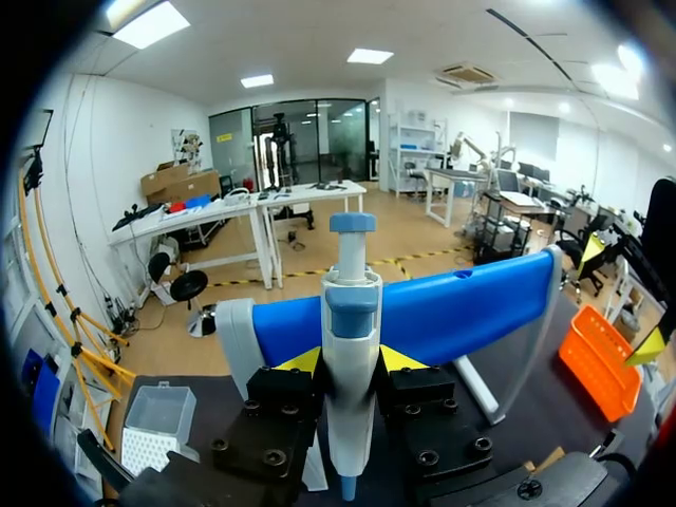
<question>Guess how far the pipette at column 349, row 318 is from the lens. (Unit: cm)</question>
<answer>9</answer>
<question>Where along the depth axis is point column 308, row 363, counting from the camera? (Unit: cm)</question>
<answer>10</answer>
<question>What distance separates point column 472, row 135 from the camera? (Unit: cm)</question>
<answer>411</answer>
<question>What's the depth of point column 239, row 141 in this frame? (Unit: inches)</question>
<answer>173</answer>
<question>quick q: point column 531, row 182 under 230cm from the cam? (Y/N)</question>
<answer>N.</answer>
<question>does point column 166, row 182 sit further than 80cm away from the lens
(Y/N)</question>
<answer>Y.</answer>
